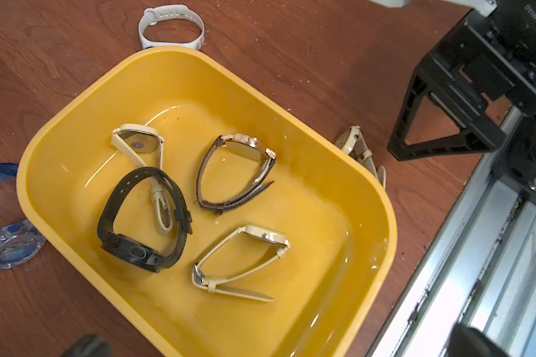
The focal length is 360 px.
In a Cartesian frame with y pointing up over the image, would subtracting the y of the black plastic-strapped watch at (x=128, y=250) from the y of the beige-strapped watch at (x=136, y=138) give a positive or negative number?
positive
Relative to the black plastic-strapped watch at (x=128, y=250), is the camera's pointing error a leftward one?
no
To centre the beige-strapped watch at (x=136, y=138) in the photo, should the camera be panned right or left?
left
